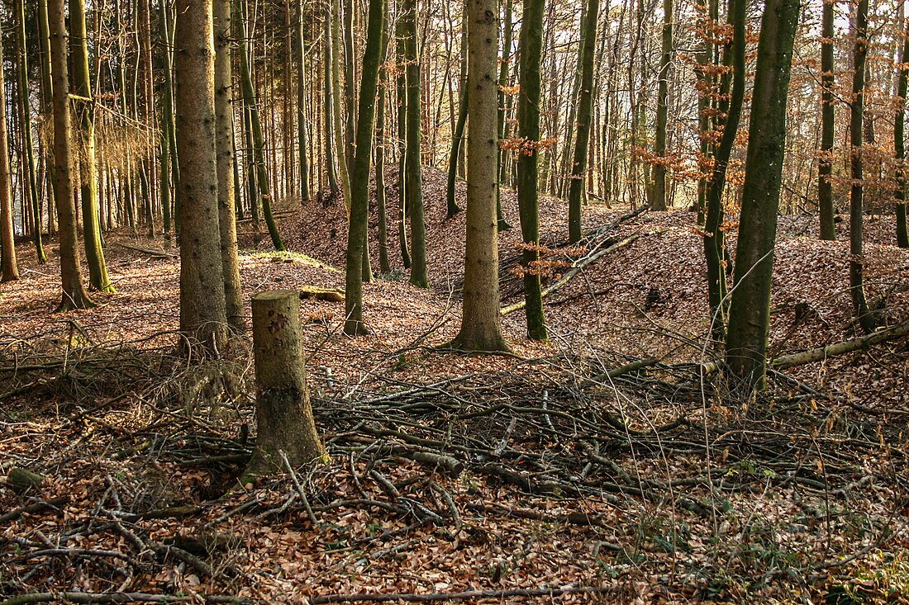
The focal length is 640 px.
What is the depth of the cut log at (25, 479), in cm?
442.6
